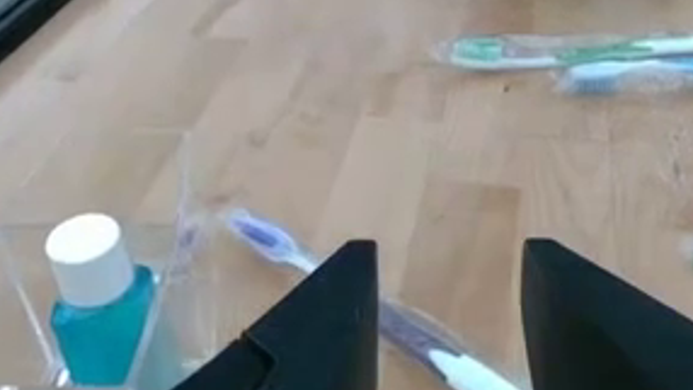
- Does the spot at pixel 529,141 appear deeper in the image than the spot at pixel 686,364? Return a boolean.
- True
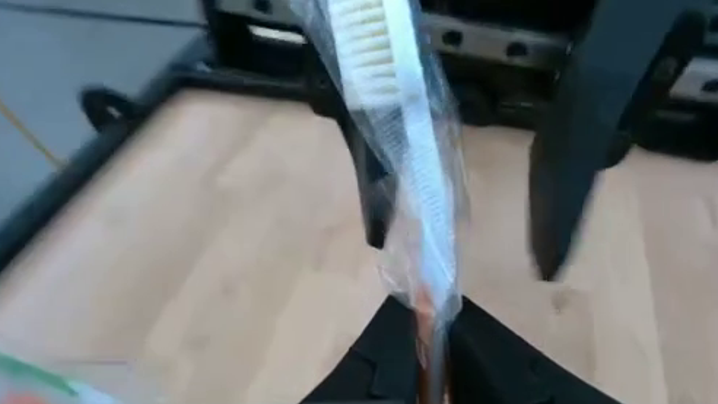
- Does the spot at pixel 19,92 appear deeper in the image than the spot at pixel 545,296? Return a boolean.
- True
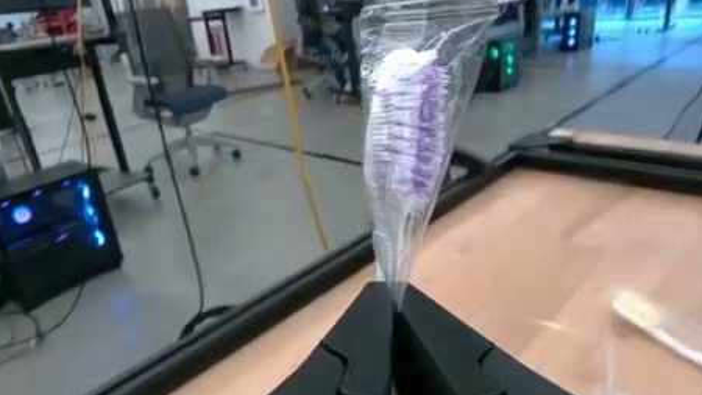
- Does the spot at pixel 648,255 appear deeper in the image than the spot at pixel 655,309? Return a boolean.
- True
